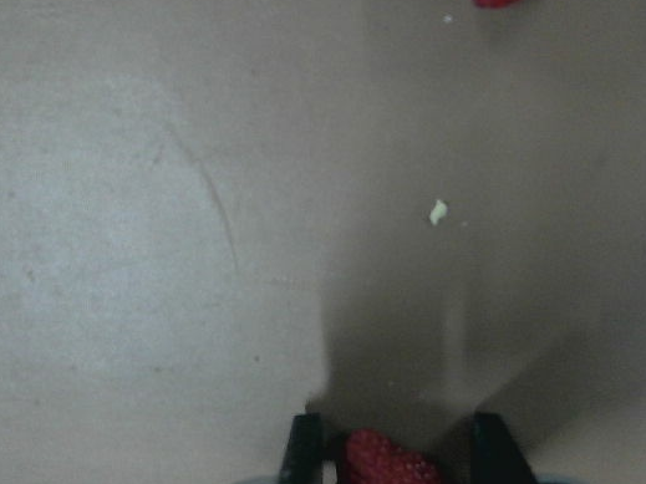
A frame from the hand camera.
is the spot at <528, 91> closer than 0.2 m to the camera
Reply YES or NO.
YES
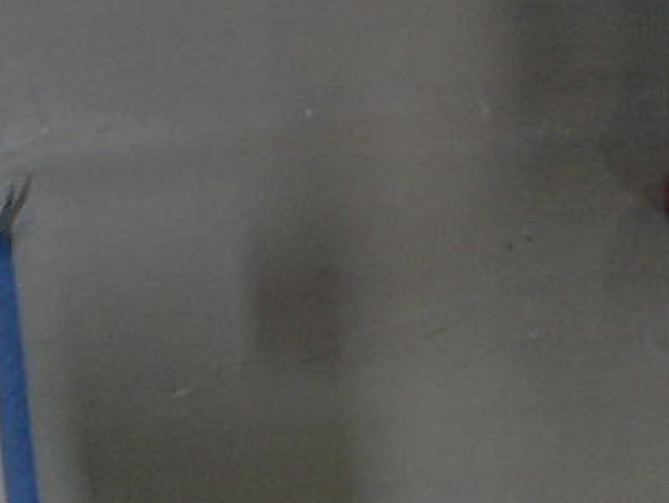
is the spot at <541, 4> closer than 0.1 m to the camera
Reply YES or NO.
NO
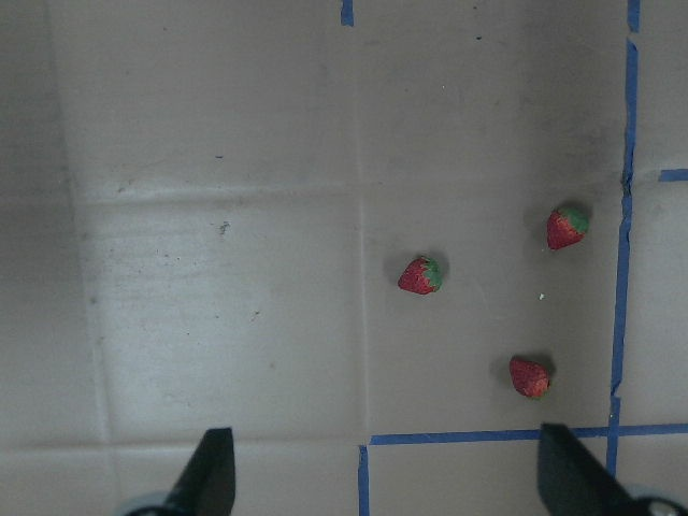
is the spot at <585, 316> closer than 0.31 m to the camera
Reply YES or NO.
NO
